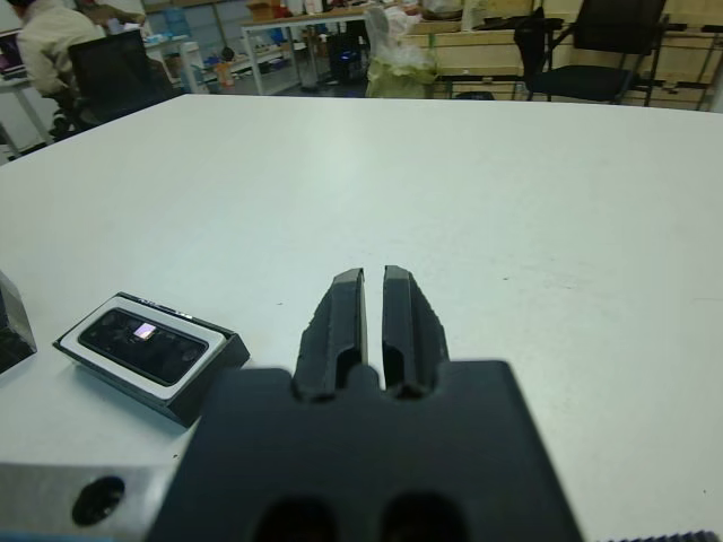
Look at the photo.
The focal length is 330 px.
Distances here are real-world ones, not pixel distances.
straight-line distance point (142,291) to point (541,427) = 27.8 cm
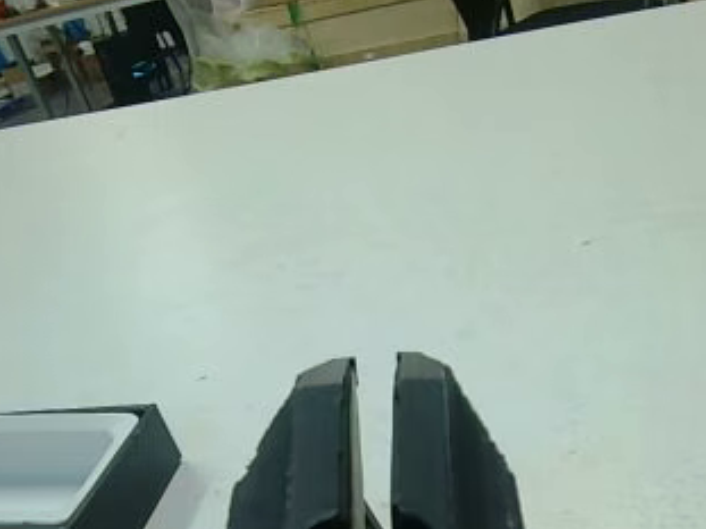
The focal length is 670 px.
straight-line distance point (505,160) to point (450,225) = 7.5 cm
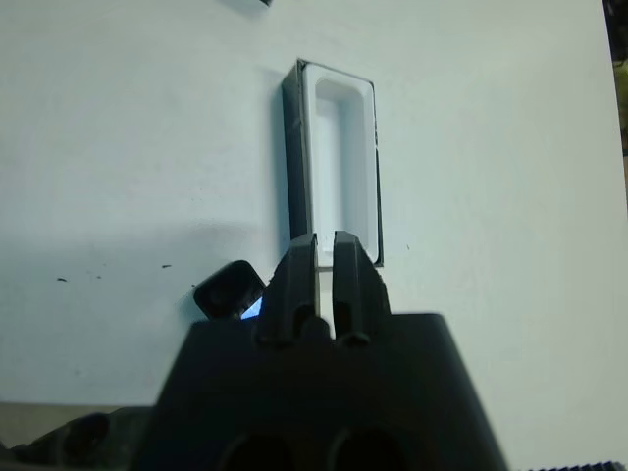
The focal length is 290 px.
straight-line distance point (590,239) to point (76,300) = 51.0 cm
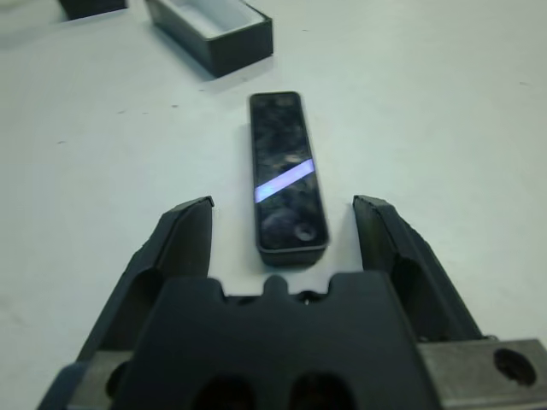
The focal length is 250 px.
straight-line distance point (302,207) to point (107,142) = 13.3 cm
